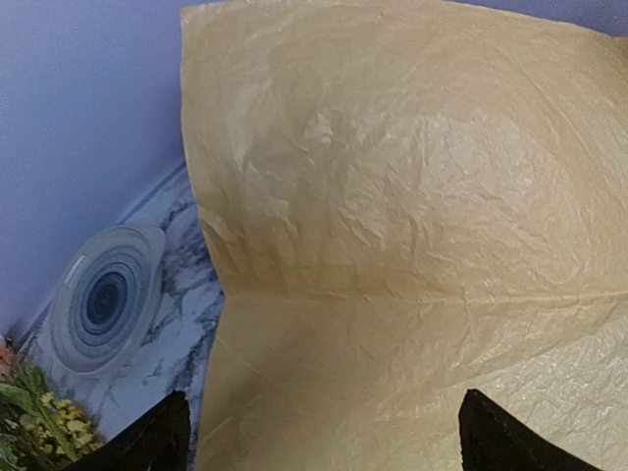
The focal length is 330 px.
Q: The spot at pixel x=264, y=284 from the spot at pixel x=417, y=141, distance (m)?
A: about 0.172 metres
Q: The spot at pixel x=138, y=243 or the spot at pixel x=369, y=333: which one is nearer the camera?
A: the spot at pixel x=369, y=333
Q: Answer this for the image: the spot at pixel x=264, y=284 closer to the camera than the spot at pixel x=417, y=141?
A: no
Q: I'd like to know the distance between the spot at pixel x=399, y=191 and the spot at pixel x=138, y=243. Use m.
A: about 0.296 metres
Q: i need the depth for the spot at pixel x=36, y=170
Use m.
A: about 0.296 metres
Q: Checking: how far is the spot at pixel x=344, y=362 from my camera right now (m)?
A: about 0.240 metres
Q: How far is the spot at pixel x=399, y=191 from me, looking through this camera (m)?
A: about 0.231 metres
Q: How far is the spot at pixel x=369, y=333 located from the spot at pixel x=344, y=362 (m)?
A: about 0.029 metres
